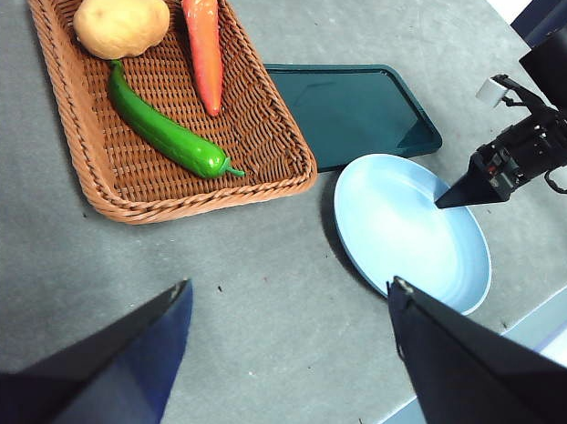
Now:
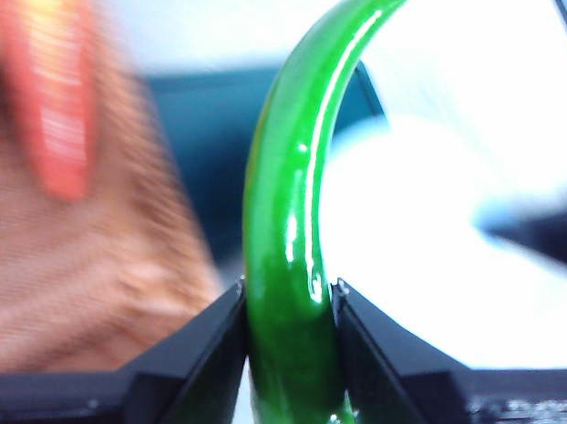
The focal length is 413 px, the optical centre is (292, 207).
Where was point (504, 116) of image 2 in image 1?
[514, 120]
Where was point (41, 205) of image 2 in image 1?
[207, 120]
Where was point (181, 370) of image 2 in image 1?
on the gripper
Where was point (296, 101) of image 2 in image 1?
out of view
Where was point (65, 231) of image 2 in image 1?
[221, 136]
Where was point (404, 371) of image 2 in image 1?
on the gripper
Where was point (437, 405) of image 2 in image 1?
on the gripper
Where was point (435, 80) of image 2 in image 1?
[453, 91]
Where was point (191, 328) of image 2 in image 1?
on the gripper
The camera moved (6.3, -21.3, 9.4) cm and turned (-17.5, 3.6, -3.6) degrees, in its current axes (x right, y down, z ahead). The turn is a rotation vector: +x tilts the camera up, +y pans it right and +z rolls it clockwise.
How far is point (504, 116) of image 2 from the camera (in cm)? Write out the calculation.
Match in image 1: (514, 120)
Lens distortion: small
With the camera's turn undone = (514, 120) rotated by (17.5, -3.6, 3.6) degrees = (514, -4)
Parallax in y = -4 - 116 = -120 px
Pixels from centre = -4 - 207 = -211 px
Depth = (focal length * move down - pixels from centre * move ahead) / parallax = (413 * (-21.3) - (-211) * 9.4) / (-120) = (-8796.9 - (-1983.4)) / (-120) = -6813.5 / (-120) = 56.8 cm
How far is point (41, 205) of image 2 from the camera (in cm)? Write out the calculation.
Match in image 1: (207, 120)
Lens distortion: small
With the camera's turn undone = (207, 120) rotated by (17.5, -3.6, 3.6) degrees = (178, -36)
Parallax in y = -36 - 205 = -241 px
Pixels from centre = -36 - 207 = -243 px
Depth = (focal length * move down - pixels from centre * move ahead) / parallax = (413 * (-21.3) - (-243) * 9.4) / (-241) = (-8796.9 - (-2284.2)) / (-241) = -6512.7 / (-241) = 27.0 cm
